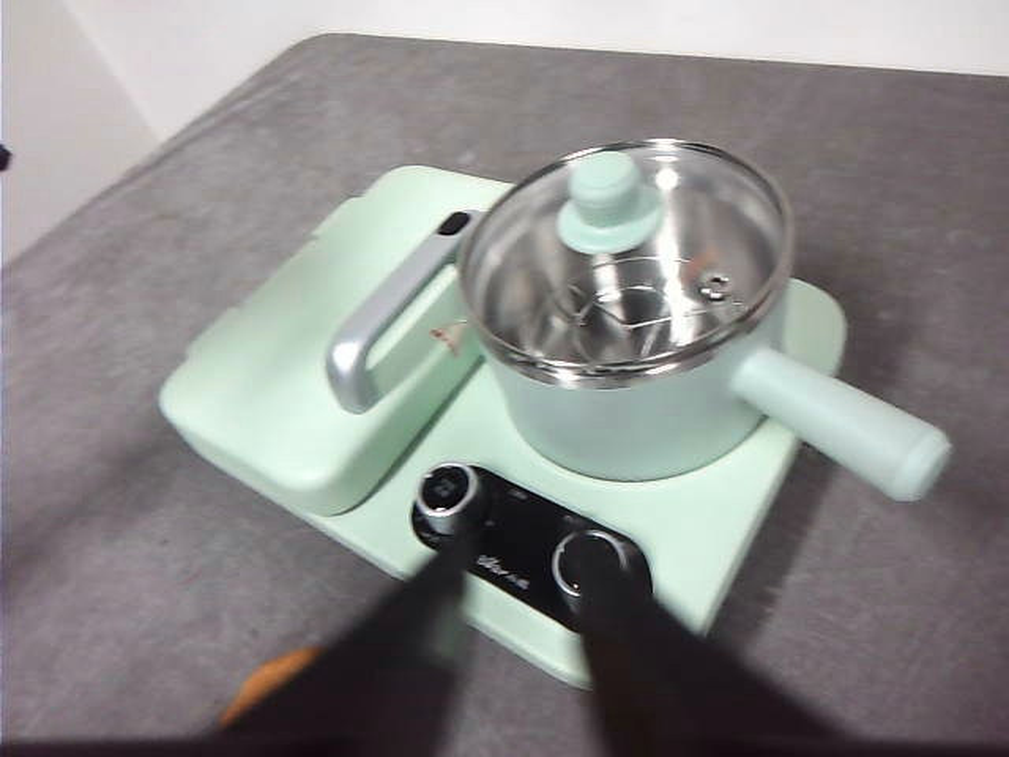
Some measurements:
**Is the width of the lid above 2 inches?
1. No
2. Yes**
2

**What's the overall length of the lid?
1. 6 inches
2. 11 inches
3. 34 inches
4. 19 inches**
1

